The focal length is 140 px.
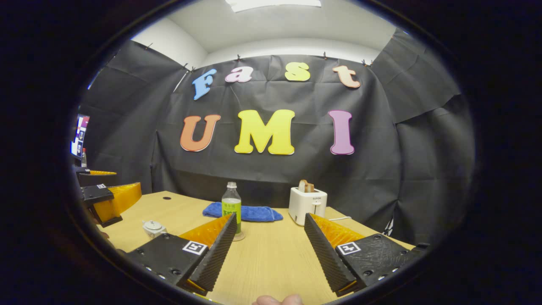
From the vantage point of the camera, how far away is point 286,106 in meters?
0.832

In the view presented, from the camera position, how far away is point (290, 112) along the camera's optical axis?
816mm

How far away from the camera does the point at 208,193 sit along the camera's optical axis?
2.525 feet

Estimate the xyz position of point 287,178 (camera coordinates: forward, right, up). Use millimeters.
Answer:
(729, 79, -138)

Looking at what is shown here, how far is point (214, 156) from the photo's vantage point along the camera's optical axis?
0.810 metres

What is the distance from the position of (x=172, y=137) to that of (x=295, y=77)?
114.4 cm

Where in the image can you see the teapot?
(153, 228)

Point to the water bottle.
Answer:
(231, 205)

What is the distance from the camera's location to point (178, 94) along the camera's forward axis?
1038 mm

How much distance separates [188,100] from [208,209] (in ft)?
3.614

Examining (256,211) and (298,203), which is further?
(256,211)

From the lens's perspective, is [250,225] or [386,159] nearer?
[250,225]

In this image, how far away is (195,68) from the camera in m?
1.161

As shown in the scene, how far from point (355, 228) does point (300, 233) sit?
23.3cm

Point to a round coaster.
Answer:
[237, 237]

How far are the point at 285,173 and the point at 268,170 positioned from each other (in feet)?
0.314

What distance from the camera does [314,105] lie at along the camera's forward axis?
0.807m

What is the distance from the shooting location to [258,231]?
435 mm

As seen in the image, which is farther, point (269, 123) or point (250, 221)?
point (269, 123)

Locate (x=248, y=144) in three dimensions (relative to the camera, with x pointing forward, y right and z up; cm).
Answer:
(80.0, -14.7, 7.6)
